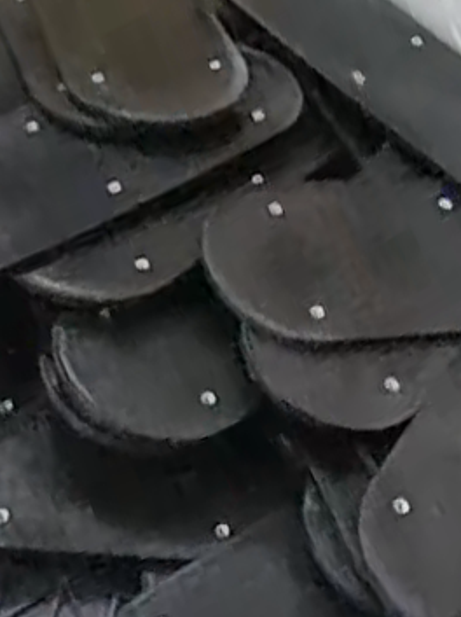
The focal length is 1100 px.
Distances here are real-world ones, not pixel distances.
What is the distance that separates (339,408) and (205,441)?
100mm

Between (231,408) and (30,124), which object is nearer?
(231,408)

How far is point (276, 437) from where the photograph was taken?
30.89 inches

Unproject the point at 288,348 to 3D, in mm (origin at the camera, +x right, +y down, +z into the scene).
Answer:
(43, 30, 808)

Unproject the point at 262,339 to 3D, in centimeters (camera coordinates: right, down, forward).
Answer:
(2.3, 2.3, 80.2)

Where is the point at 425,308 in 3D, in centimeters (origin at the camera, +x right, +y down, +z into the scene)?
(15.1, 0.1, 86.4)

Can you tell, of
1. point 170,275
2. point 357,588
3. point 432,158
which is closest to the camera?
point 357,588

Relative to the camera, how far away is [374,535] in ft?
2.437

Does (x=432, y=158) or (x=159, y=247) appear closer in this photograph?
(x=159, y=247)

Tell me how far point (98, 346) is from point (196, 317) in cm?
7.4

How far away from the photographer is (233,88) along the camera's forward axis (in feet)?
3.076

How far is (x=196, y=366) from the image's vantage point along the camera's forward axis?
79.4 cm

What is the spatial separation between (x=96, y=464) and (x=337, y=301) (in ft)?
0.713

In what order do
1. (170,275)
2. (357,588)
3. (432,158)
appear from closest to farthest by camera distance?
(357,588)
(170,275)
(432,158)

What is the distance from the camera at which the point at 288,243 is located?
33.73 inches

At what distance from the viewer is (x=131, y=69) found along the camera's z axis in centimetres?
99.7

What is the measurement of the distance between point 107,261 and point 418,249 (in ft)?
0.842

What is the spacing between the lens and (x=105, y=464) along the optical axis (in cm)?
78.4

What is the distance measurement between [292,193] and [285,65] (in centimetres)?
15.3

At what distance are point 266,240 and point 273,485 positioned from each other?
19.1cm

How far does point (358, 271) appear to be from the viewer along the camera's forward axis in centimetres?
86.4

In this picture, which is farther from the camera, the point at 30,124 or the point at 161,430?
the point at 30,124

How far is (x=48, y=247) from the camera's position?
0.844m
